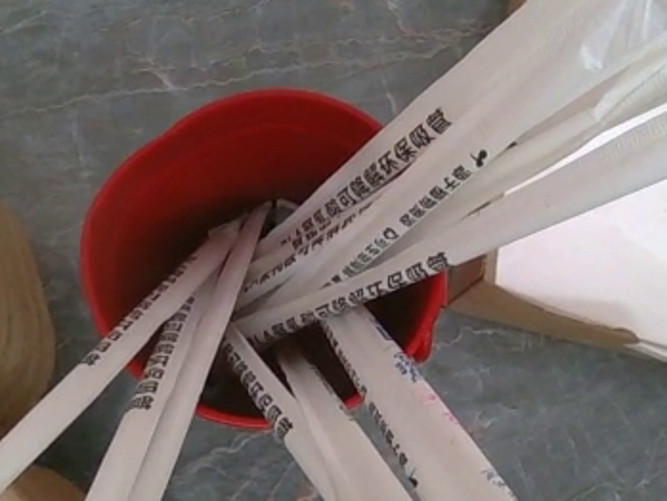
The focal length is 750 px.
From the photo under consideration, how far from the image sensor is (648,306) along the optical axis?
0.28 m

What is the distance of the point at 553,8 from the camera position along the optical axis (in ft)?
0.49

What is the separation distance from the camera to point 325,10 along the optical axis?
35.0 centimetres

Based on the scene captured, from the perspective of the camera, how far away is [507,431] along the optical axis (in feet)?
1.01

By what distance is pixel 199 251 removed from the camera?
0.26 meters

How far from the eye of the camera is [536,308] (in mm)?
271

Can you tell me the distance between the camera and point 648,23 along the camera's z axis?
0.14m

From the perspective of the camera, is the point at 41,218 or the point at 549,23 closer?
the point at 549,23

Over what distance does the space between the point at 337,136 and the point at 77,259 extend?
14.3cm

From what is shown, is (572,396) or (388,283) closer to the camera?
(388,283)

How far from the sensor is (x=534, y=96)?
0.503ft

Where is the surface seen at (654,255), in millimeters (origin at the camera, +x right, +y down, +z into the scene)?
(119, 2, 282)

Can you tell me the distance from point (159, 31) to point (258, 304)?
0.17 meters

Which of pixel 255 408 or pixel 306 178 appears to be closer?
pixel 255 408

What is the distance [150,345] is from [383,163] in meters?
0.08

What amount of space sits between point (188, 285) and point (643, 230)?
17.0 cm

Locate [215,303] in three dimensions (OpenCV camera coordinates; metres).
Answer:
(-0.036, 0.016, 0.226)

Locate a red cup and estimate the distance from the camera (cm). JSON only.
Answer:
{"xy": [192, 190], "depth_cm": 24.8}
